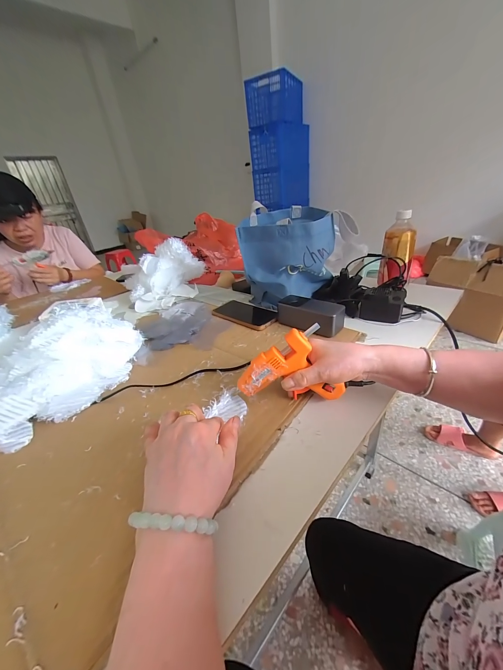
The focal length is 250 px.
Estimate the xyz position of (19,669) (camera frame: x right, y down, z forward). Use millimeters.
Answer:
(-160, 231, 174)

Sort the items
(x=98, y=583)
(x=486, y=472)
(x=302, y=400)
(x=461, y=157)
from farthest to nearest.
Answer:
1. (x=486, y=472)
2. (x=461, y=157)
3. (x=302, y=400)
4. (x=98, y=583)

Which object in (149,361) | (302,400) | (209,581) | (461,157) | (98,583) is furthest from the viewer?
(461,157)

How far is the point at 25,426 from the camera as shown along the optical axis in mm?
355

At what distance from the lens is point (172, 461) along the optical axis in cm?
22.9

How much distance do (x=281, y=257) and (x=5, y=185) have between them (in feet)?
3.919

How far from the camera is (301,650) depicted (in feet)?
2.231

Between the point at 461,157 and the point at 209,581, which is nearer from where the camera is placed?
the point at 209,581

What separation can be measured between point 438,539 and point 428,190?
1302 millimetres

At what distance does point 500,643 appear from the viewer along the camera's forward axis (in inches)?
5.69

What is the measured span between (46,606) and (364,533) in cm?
50.9

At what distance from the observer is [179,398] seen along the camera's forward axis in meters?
0.384

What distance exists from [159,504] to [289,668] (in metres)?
0.873

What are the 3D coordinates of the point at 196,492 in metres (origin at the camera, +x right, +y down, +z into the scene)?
(-0.046, 0.132, 0.212)

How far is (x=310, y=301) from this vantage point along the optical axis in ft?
1.680

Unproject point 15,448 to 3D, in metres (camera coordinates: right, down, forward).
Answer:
(-0.311, 0.150, 0.335)

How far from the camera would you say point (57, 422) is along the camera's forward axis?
369mm

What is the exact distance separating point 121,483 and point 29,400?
0.657 ft

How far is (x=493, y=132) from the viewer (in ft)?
2.576

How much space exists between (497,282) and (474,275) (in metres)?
0.149

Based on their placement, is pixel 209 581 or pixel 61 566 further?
pixel 61 566

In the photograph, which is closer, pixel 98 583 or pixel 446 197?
pixel 98 583

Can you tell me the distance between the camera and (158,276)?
739 mm
